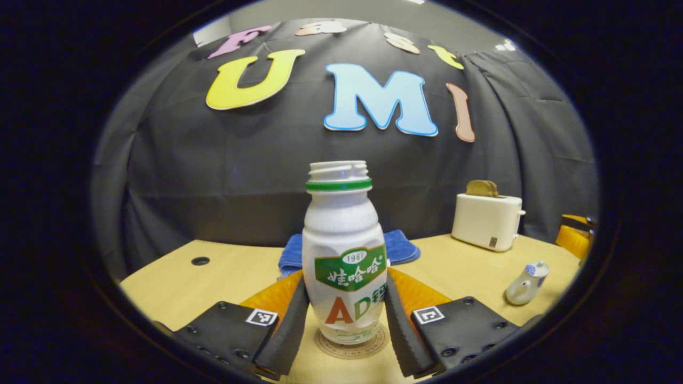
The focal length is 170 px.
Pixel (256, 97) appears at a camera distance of 0.404 m.
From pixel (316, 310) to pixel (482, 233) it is 0.508 m.
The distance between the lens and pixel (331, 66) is 0.423 m.
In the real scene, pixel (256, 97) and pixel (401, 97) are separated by 0.472 m, point to point.
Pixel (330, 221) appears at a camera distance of 0.091 m.
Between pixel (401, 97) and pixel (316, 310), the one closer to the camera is pixel (316, 310).
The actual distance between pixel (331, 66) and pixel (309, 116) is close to 0.249 m.
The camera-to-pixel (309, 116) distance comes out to 0.438 m.
